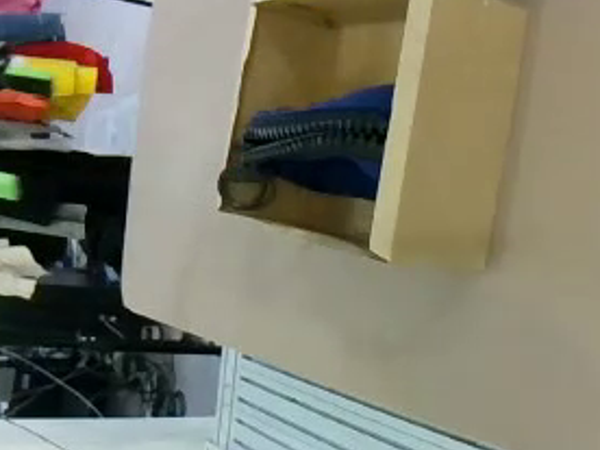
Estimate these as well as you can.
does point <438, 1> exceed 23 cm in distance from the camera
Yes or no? Yes.
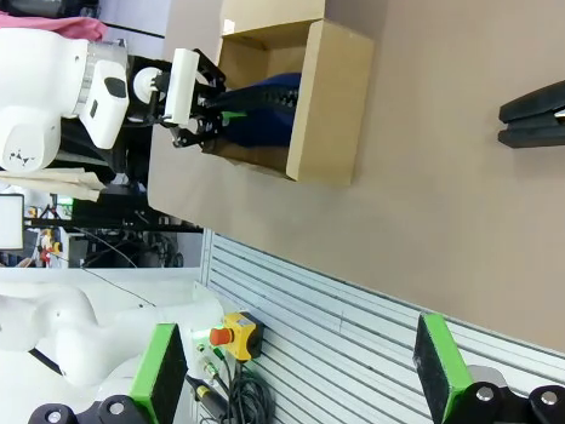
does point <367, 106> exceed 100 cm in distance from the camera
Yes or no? No.
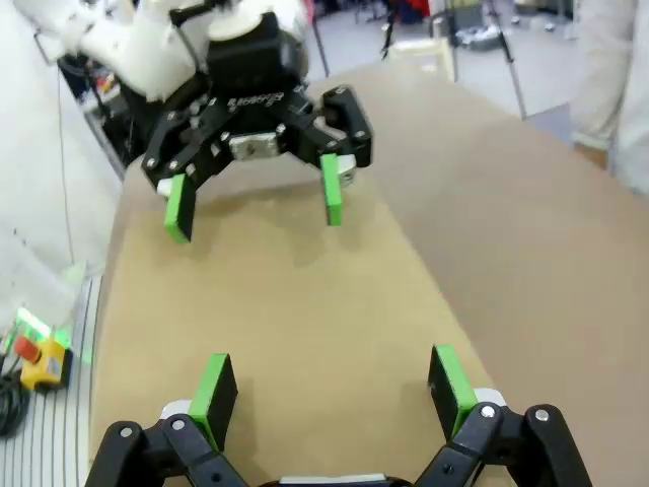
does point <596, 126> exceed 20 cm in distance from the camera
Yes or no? Yes.
